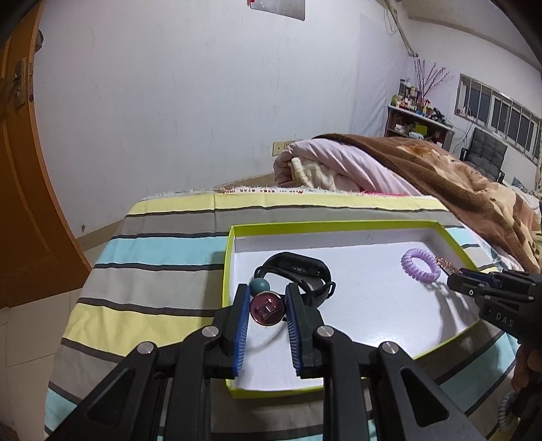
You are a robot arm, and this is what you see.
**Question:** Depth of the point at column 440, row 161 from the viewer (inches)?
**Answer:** 27.9in

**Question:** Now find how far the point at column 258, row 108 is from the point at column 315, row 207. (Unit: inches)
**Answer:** 41.4in

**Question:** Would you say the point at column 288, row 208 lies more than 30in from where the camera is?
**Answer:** no

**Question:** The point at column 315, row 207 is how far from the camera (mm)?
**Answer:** 300mm

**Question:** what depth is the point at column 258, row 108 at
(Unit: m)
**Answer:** 1.130m

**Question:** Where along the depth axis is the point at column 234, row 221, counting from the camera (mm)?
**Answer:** 268mm

